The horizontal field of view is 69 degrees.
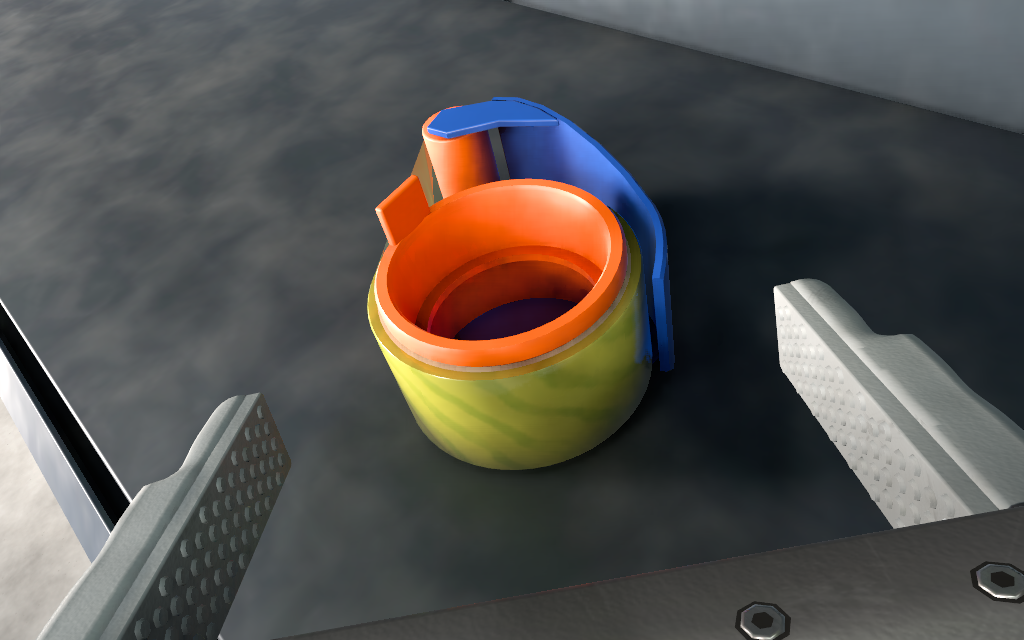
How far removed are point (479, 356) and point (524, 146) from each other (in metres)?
0.127

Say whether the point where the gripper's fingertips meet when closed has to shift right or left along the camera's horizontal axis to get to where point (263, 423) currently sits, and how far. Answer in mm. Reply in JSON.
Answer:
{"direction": "left", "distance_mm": 55}

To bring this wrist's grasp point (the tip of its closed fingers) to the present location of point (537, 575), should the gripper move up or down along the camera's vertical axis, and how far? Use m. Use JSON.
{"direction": "down", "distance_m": 0.059}

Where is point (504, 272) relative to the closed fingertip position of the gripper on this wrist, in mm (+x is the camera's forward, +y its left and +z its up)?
(113, 5, 30)

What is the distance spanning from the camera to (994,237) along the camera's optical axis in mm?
266

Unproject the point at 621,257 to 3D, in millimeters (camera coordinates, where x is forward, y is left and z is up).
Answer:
(216, -31, 18)

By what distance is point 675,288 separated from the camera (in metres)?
0.279

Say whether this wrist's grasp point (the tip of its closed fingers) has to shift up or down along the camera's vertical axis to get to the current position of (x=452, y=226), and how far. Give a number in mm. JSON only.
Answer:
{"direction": "up", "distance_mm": 45}

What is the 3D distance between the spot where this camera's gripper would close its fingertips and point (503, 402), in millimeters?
46

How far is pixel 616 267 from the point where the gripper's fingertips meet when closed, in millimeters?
63

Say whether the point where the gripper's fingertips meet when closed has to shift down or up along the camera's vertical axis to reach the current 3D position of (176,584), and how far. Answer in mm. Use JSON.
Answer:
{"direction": "down", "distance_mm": 29}

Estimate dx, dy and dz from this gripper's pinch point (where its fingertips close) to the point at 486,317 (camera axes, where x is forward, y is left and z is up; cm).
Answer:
(12.0, 1.1, 1.4)

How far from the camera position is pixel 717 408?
0.785 ft

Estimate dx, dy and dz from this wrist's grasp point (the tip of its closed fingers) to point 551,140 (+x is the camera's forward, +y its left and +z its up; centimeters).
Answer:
(12.0, -1.3, 8.1)

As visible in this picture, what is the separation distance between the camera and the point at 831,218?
11.35 inches

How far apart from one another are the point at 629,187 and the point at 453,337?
0.288 feet

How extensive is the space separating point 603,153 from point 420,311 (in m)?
0.081

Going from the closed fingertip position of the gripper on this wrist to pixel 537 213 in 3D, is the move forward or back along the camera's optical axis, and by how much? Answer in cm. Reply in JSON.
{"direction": "forward", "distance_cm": 9.1}

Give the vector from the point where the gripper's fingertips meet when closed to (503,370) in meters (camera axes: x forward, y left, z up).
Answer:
(0.040, 0.004, -0.001)

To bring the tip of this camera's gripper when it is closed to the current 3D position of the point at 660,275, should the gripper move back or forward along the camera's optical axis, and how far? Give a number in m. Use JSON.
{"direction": "forward", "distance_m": 0.046}
